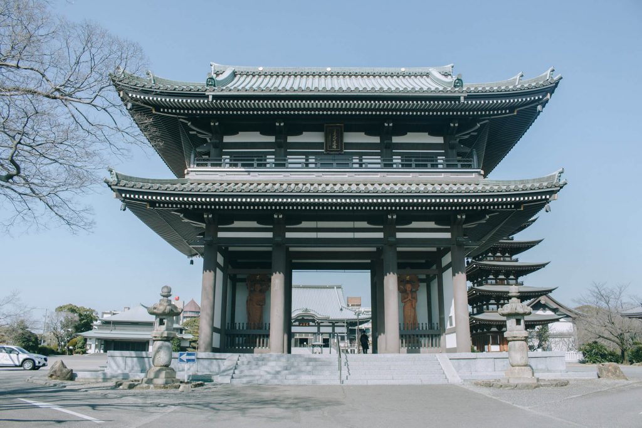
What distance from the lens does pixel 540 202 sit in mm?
16266

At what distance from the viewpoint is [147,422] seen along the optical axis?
8.14 meters

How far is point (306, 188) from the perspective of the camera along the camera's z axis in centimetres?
1587

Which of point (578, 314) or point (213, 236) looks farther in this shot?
point (578, 314)

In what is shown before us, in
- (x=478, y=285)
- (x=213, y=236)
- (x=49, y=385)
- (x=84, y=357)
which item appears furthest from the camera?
(x=84, y=357)

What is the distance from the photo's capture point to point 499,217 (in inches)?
710

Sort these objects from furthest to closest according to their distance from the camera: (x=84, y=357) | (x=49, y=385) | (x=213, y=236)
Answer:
(x=84, y=357), (x=213, y=236), (x=49, y=385)

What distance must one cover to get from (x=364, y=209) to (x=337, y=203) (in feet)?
4.70

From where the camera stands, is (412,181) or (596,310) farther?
(596,310)

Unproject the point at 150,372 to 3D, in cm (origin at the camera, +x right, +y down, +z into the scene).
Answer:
(-490, 454, 1331)

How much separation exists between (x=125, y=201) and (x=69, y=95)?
542 cm

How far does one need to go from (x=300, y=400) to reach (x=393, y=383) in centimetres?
415

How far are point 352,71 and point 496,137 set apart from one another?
8.13m

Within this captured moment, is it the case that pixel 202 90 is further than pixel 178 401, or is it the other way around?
pixel 202 90

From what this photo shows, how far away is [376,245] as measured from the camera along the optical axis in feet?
58.2

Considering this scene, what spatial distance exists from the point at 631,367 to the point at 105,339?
5268 cm

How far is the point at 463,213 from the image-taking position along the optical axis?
17234 millimetres

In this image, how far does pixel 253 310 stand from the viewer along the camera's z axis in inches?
770

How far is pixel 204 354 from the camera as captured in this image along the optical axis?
1525 cm

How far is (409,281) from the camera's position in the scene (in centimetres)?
1984

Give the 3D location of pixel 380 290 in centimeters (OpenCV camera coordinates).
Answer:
(250, 321, 1955)

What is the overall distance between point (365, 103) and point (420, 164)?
11.1 feet

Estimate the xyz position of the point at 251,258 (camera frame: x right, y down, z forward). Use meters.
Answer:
(-3.02, 1.91, 20.08)
